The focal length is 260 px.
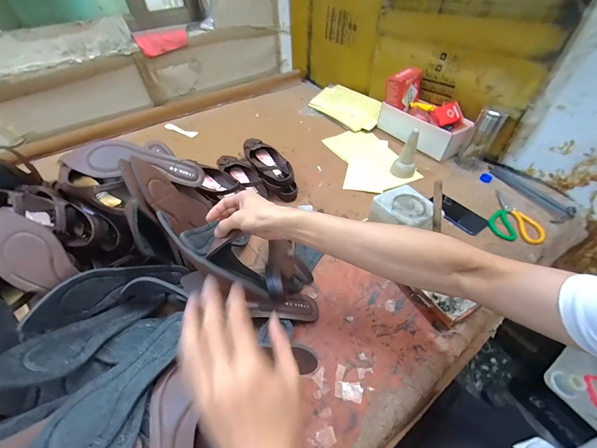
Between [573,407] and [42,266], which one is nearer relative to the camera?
[42,266]

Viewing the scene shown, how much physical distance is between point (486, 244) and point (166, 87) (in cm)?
127.1

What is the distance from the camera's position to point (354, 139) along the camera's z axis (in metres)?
0.976

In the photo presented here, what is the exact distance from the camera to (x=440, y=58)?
85.8 cm

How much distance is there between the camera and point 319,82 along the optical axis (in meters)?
1.356

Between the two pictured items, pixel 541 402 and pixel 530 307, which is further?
pixel 541 402

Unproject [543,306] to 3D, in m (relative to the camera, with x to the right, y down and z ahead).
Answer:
(0.258, 0.086, 0.270)

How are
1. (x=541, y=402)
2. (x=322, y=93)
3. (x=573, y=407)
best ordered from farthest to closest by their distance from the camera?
1. (x=322, y=93)
2. (x=541, y=402)
3. (x=573, y=407)

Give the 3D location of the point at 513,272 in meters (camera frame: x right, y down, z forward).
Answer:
(0.245, 0.055, 0.292)

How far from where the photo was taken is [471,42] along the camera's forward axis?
0.789 meters

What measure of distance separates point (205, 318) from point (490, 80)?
96.9 centimetres

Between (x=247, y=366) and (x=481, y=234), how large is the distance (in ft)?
2.164

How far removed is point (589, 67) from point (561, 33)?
10.9 cm

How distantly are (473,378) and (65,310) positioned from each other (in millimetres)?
1379

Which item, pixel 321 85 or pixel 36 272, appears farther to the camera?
pixel 321 85

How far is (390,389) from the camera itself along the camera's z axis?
0.420 meters

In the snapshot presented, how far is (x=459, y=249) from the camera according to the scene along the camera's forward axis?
33.1cm

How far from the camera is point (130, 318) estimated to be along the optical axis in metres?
0.464

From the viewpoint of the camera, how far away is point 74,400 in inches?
13.93

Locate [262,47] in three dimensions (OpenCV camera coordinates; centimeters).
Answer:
(-16.9, -83.7, 121.5)

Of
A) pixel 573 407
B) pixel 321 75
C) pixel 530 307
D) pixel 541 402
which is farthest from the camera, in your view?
pixel 321 75

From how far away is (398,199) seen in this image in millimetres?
564

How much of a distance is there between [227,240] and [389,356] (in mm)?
346
